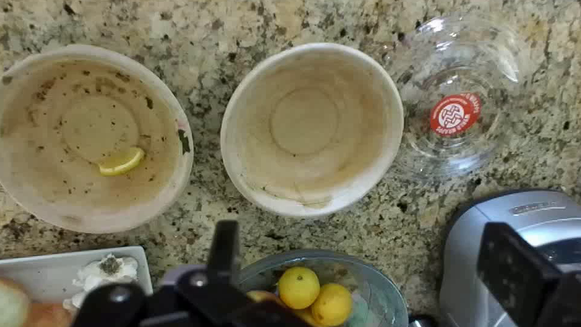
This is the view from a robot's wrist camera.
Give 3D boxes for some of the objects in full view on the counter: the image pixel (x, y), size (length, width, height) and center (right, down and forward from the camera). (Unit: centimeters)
1. beige ceramic bowl: [312, 129]; [20.0, 19.5, 5.6]; [2.1, -4.0, 52.8] cm

